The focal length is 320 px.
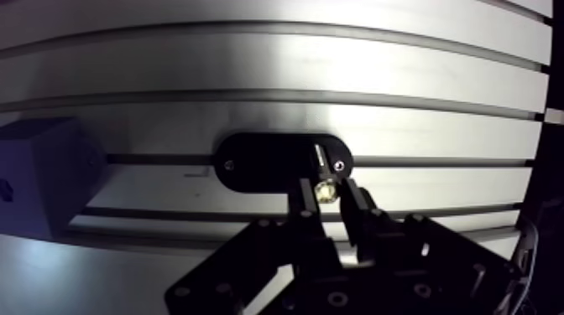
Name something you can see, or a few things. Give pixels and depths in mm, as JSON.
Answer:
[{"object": "black plate", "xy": [268, 161], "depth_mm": 232}]

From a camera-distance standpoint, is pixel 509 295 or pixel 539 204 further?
pixel 539 204

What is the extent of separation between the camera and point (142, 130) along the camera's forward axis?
0.234 metres

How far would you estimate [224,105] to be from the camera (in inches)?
9.08

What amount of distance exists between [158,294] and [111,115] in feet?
0.570

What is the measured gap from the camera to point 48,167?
185 mm

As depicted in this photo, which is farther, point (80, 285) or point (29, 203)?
point (80, 285)

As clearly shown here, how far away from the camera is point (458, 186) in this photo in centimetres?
26.1

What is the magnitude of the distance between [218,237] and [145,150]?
0.096 m

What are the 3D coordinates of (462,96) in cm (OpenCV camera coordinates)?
(16.2, -5.4, 23.3)

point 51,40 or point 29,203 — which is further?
point 51,40

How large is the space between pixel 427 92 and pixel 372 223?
0.154 metres

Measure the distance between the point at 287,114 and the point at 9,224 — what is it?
0.231m

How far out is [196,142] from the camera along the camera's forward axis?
239 mm

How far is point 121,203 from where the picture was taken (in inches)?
10.05

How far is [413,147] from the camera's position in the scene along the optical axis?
0.809ft

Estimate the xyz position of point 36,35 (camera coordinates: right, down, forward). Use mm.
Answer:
(-195, -105, 202)

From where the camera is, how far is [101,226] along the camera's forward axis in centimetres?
26.4
